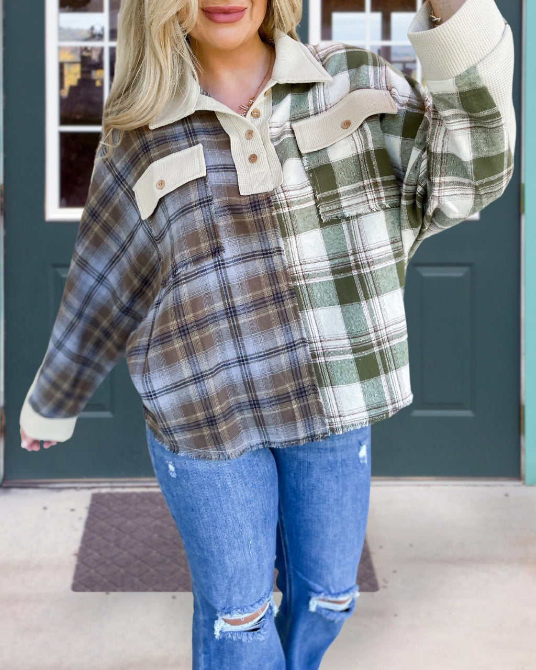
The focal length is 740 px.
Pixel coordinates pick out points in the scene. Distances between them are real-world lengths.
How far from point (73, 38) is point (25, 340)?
1287mm

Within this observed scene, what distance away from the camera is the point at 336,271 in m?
1.30

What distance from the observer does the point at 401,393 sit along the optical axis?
1.36m

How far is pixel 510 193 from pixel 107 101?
2144mm

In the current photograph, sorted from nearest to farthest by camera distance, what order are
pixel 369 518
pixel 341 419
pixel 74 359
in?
pixel 341 419, pixel 74 359, pixel 369 518

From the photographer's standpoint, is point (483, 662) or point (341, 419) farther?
point (483, 662)

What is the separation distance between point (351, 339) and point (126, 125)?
0.56 metres

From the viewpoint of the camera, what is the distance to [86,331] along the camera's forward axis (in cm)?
155

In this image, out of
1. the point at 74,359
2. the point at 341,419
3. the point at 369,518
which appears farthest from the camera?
the point at 369,518

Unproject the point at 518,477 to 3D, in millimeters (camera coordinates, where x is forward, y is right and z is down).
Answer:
(3271, 1103, 624)

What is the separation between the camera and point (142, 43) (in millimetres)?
1390

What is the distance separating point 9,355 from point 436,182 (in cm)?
247

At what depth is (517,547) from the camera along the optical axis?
8.79ft

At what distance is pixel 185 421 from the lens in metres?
1.32

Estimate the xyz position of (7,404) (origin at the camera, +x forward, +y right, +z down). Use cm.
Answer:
(321, -112, 30)

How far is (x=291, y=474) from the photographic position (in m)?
1.43

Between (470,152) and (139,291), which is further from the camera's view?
(139,291)

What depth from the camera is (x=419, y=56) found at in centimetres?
108

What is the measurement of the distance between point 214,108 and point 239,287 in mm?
318

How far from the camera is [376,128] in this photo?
1280mm

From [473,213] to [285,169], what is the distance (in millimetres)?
331

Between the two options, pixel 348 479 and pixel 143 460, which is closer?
pixel 348 479

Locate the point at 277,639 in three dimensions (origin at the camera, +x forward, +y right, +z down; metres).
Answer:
(1.40, 0.02, 0.57)
